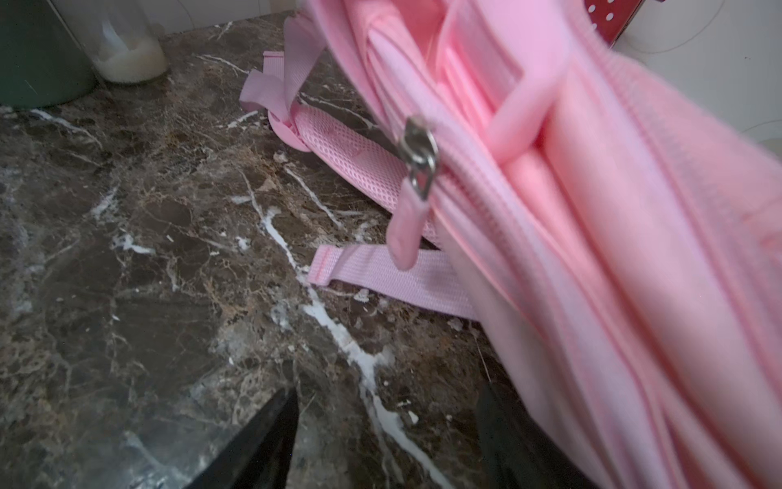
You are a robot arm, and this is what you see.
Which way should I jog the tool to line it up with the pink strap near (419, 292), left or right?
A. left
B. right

B. right

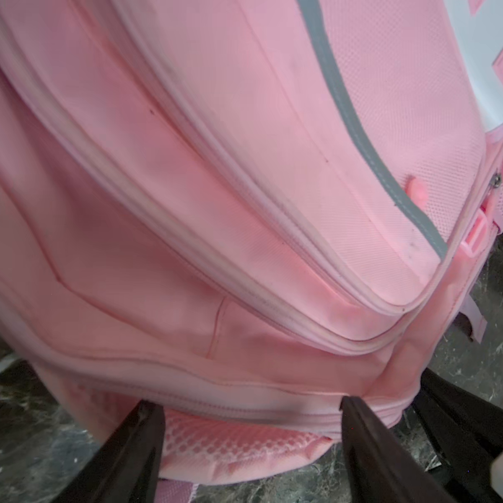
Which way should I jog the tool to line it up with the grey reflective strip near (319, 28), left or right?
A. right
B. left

A. right

